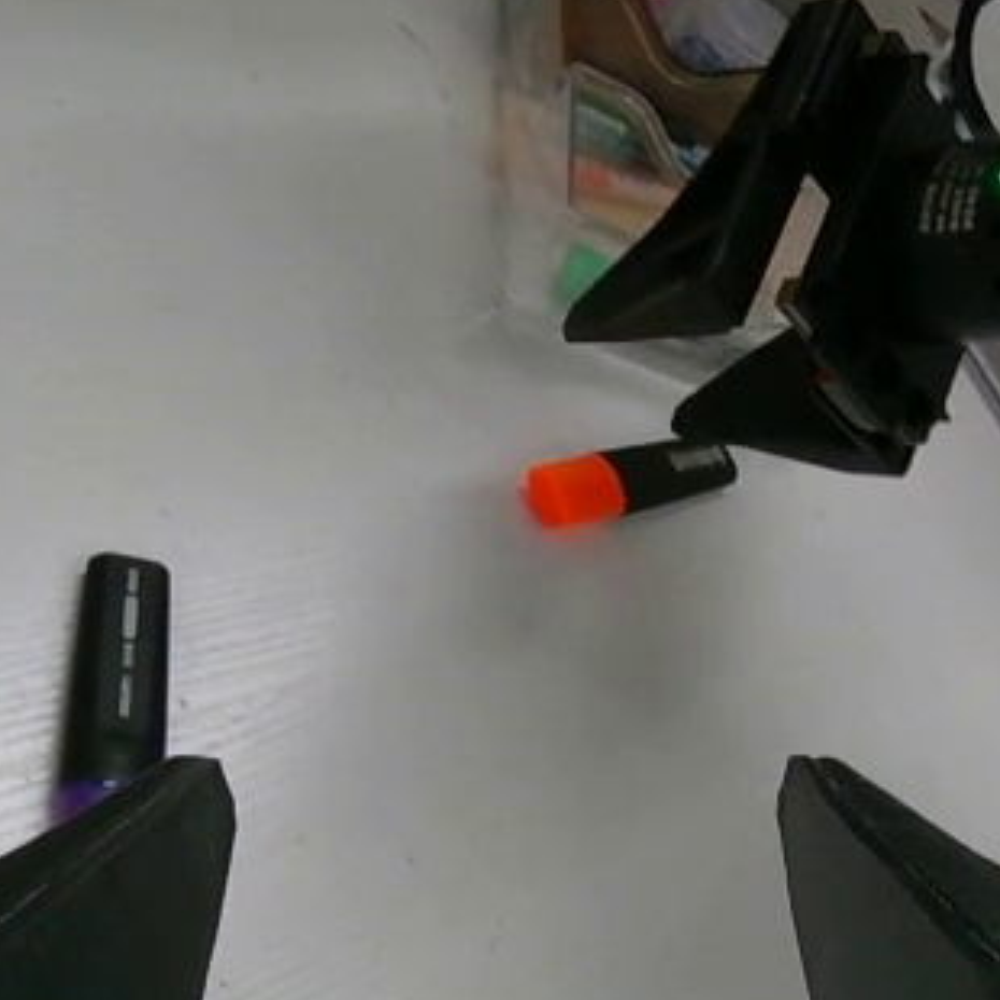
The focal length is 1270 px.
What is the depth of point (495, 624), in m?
0.440
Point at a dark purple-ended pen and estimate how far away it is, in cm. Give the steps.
Pixel: (114, 724)
Edge pixels: (70, 684), (167, 695)
Apparent span = √((167 − 70)² + (695 − 684)²) = 98 px
Actual span ≈ 2.5 cm
Distance = focal length × actual span / apparent span = 1270 × 2.5 / 98 = 32.4 cm
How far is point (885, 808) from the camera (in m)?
0.121
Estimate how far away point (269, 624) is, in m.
0.394
